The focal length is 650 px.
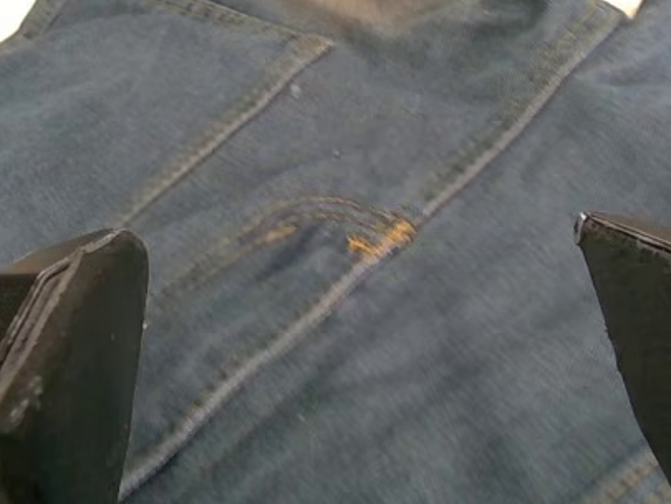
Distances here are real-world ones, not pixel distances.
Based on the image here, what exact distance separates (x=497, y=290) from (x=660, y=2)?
0.376 feet

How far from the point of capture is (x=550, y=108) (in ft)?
0.594

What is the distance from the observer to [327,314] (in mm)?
160

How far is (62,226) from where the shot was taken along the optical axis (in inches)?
7.62

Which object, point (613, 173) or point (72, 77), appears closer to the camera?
point (613, 173)

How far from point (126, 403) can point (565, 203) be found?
12.1cm

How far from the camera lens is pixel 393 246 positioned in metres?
0.171

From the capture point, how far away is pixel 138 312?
10.0cm

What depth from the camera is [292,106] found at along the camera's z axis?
8.36 inches

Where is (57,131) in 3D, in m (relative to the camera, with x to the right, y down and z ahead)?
(-0.097, -0.042, 0.220)

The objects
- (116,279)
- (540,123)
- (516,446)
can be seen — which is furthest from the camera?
(540,123)

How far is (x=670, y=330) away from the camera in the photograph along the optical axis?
0.079 meters

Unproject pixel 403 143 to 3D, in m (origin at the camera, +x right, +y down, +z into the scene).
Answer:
(0.021, -0.033, 0.193)

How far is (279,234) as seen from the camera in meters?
0.176

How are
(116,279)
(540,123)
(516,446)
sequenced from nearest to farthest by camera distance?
(116,279)
(516,446)
(540,123)

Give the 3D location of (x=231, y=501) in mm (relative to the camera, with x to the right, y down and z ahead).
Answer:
(-21, 51, 135)

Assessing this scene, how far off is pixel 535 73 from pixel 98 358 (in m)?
0.157

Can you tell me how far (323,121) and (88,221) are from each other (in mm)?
79

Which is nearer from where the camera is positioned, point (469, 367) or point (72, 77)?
point (469, 367)

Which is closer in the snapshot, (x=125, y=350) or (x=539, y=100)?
(x=125, y=350)

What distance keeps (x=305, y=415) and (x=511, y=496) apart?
44 millimetres

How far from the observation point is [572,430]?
0.440 feet

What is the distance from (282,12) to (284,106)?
4.8 cm
